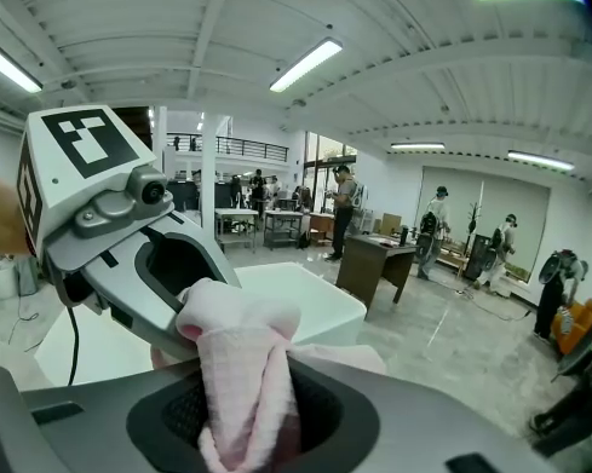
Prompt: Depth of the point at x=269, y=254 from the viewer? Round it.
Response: It's roughly 354 centimeters from the lens.

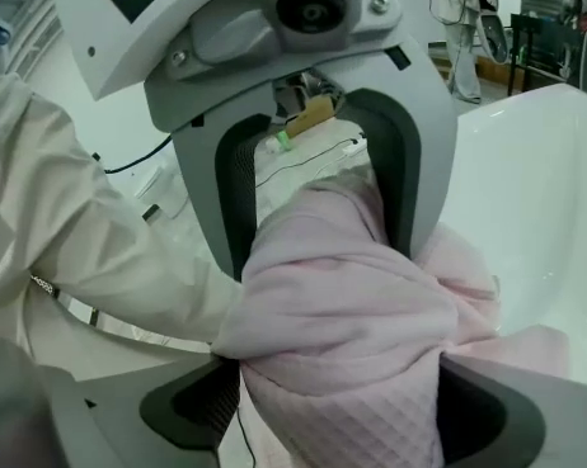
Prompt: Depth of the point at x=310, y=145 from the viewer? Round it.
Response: It's roughly 148 centimeters from the lens.

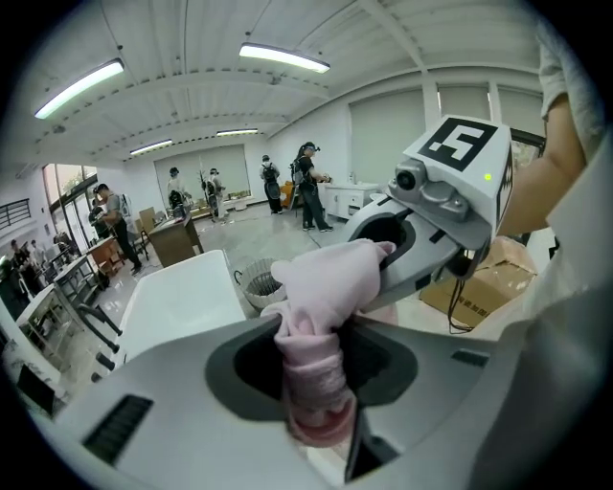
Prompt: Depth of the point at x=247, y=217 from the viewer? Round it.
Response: It's roughly 421 centimeters from the lens.

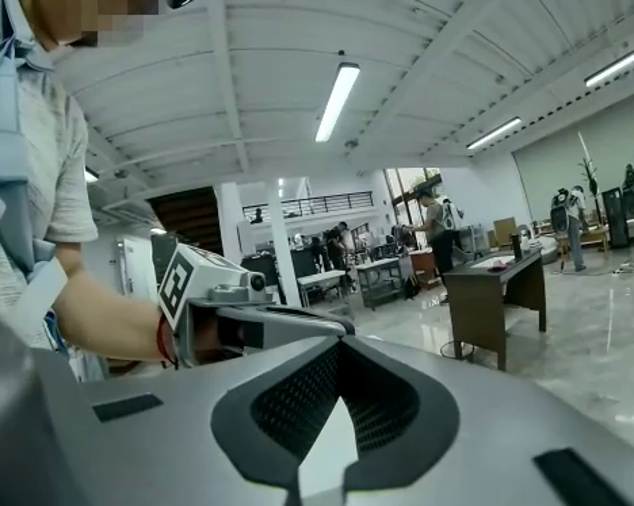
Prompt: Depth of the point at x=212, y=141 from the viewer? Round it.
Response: It's roughly 244 centimeters from the lens.

